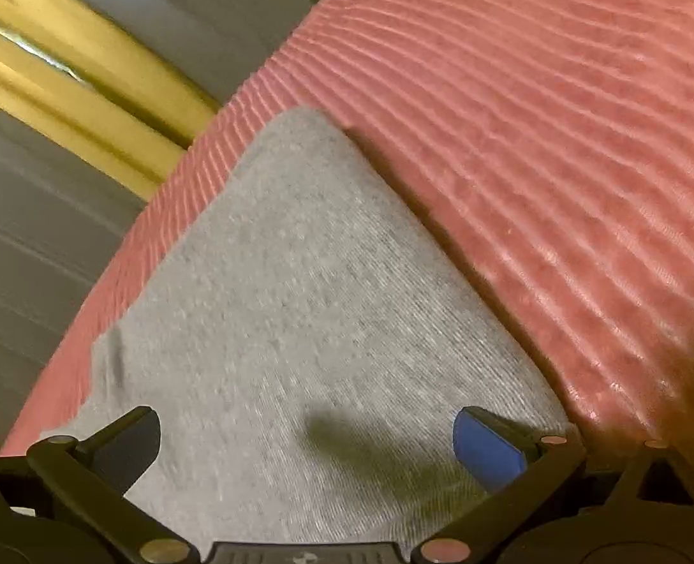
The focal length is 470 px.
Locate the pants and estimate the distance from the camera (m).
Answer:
[300,315], 0.215 m

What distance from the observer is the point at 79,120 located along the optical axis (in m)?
1.048

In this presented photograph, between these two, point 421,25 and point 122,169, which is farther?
point 122,169

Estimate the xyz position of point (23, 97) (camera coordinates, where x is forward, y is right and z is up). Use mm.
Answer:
(948, -827, 496)

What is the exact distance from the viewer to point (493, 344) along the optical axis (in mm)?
152

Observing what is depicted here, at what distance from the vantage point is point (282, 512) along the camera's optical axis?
0.562 ft

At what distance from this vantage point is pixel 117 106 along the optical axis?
106.7cm

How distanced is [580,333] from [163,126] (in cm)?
123.7

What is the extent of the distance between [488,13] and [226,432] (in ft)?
0.984

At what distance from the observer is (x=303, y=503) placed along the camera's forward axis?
0.547ft

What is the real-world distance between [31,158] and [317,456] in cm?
124.9

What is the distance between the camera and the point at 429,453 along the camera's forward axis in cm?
14.8

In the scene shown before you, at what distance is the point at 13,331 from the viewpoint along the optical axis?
4.000 feet

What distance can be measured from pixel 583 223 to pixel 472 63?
13.9 centimetres

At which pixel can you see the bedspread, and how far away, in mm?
[587, 124], 190 mm

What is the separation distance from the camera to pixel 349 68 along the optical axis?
36.1cm

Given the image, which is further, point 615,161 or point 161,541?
point 615,161

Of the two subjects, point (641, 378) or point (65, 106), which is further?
point (65, 106)

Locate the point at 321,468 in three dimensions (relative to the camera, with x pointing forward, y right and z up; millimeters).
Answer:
(170, -9, -71)
